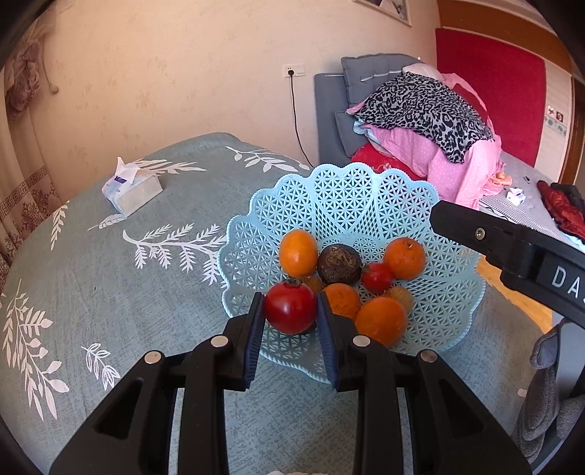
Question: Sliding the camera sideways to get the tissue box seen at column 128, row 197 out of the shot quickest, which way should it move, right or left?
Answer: right

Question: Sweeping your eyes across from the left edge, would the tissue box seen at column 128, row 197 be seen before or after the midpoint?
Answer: before

